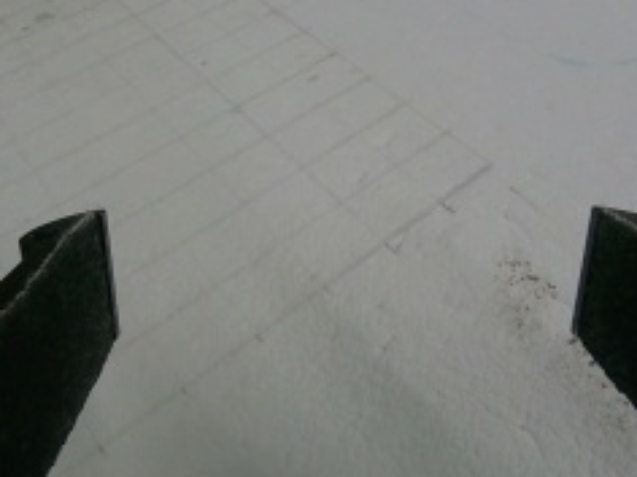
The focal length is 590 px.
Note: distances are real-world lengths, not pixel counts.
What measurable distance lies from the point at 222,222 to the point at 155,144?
0.04 metres

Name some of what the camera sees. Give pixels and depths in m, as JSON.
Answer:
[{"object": "mat", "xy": [279, 71], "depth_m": 0.224}]

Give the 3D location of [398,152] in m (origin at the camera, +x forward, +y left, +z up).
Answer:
(0.198, -0.026, 0.029)

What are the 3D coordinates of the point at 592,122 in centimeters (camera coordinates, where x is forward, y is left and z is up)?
(20.5, -9.3, 4.0)

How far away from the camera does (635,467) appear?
139mm

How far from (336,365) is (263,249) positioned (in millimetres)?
42

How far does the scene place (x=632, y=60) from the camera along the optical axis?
0.732 feet

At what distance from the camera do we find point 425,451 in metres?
0.14

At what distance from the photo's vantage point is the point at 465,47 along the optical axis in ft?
0.76

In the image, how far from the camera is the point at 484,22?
0.24 metres

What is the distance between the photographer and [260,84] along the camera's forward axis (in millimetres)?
219

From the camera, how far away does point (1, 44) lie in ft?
0.78

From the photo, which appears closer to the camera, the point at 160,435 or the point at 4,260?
the point at 160,435

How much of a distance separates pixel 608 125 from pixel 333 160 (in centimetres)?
9.5

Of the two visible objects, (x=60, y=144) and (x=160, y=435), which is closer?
(x=160, y=435)

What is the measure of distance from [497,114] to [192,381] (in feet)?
0.45

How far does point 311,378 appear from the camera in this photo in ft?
0.50

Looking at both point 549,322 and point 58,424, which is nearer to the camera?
point 58,424
